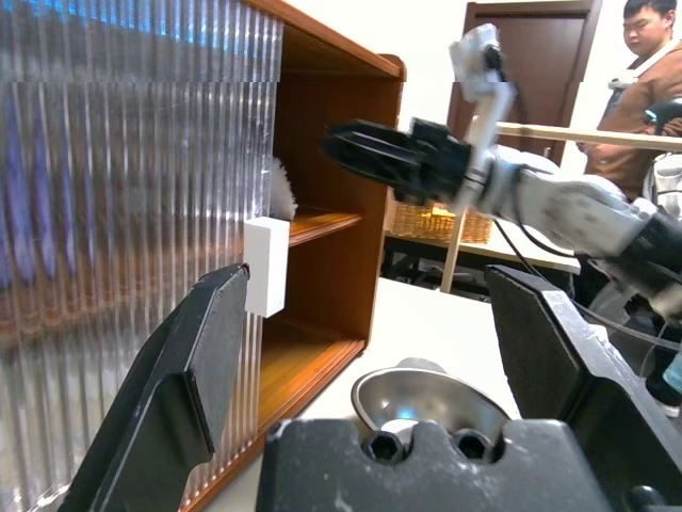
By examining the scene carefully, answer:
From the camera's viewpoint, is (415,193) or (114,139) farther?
(415,193)

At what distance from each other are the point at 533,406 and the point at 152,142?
0.19 m

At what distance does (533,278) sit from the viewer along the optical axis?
0.10m

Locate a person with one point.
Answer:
[639, 86]

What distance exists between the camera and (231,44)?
0.22m

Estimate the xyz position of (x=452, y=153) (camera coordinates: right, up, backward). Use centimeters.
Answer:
(9.1, 8.4, -34.3)

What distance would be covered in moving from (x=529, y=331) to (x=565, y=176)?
29.0 cm

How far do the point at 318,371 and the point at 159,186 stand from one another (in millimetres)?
303

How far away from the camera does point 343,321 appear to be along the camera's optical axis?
54.7 centimetres

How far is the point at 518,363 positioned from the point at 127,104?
0.18 metres

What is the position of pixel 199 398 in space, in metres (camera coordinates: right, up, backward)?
(-0.024, -0.025, -0.073)

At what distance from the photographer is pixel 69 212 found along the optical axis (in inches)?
6.64

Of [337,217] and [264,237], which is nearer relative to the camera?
[264,237]

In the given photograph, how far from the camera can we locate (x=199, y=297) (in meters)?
0.08

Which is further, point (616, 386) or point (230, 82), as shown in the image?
point (230, 82)

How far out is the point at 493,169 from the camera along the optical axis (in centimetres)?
34.8

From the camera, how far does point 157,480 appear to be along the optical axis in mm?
69

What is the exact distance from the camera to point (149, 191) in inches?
7.77
